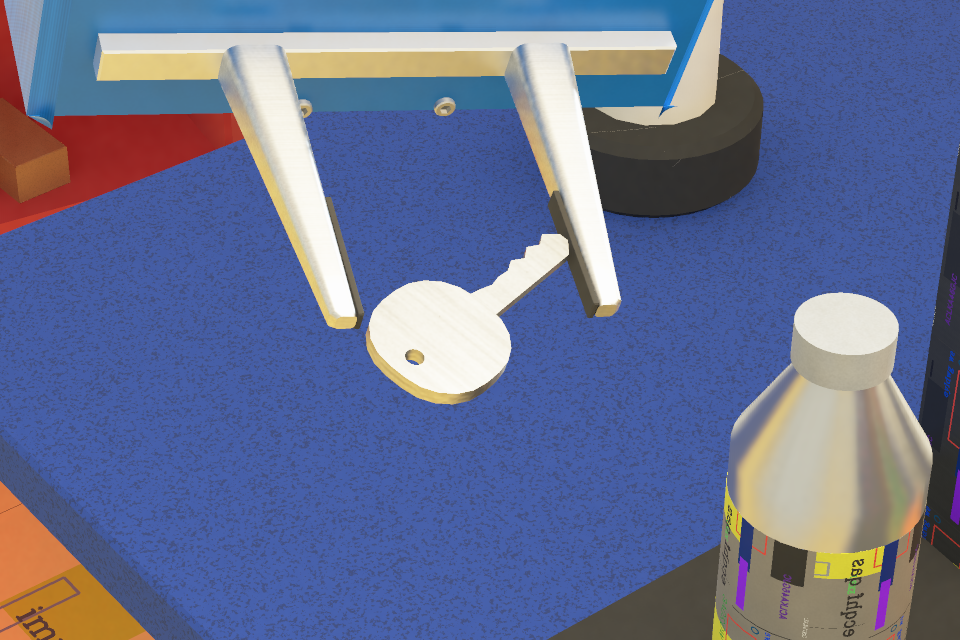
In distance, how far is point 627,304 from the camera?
0.992m

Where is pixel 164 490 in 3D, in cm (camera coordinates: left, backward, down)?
(11.2, -90.0, 6.1)

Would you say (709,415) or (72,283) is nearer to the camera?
(709,415)

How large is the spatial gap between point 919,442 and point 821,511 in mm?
39

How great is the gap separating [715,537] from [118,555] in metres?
0.208

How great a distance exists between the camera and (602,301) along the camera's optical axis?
0.520 metres

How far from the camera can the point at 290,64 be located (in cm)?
54.5

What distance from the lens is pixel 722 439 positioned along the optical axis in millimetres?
926

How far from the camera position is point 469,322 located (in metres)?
0.508

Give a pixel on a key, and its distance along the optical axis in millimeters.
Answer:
(455, 328), 506 millimeters

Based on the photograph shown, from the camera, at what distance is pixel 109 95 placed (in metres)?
0.547

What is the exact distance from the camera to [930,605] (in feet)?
2.808

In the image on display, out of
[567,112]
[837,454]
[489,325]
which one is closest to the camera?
[489,325]

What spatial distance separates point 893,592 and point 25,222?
5.210 feet

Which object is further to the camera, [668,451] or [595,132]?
[595,132]

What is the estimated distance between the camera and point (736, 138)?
1031 millimetres

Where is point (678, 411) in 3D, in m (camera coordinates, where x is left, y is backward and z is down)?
(-0.074, -0.939, 0.034)

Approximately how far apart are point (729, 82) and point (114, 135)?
137.0cm
